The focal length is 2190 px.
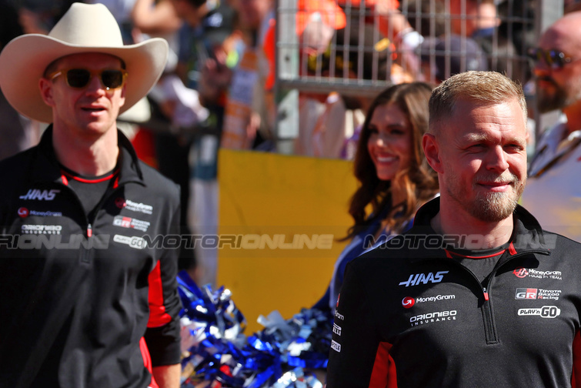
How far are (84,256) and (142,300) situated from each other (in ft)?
1.39

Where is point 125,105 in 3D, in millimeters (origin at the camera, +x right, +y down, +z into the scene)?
(-633, -337, 8419)

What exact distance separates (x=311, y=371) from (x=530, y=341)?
305 centimetres

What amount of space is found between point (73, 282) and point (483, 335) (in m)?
2.40

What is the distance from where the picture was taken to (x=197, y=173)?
64.0ft

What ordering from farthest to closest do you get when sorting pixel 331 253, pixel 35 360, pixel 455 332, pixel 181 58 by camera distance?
pixel 181 58 → pixel 331 253 → pixel 35 360 → pixel 455 332

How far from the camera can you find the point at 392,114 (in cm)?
862

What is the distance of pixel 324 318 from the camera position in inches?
334

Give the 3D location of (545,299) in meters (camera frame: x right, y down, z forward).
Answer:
(0.63, 0.26, 5.39)

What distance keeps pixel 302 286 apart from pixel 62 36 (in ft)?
9.05

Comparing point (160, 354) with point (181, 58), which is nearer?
point (160, 354)

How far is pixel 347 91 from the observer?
11.4 metres

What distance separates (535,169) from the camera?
9340 mm

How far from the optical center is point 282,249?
10408mm

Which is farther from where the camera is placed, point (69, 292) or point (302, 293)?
point (302, 293)

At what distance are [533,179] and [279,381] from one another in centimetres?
173

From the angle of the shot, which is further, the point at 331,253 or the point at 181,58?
the point at 181,58

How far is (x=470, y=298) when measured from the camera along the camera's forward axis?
5380 millimetres

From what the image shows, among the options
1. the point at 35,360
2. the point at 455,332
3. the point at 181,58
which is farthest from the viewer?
the point at 181,58

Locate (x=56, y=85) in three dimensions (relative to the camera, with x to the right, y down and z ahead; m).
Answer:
(-0.83, -0.38, 7.79)

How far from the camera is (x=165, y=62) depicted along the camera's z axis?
851 cm

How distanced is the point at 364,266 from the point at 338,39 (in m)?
6.17

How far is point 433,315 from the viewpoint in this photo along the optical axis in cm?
535
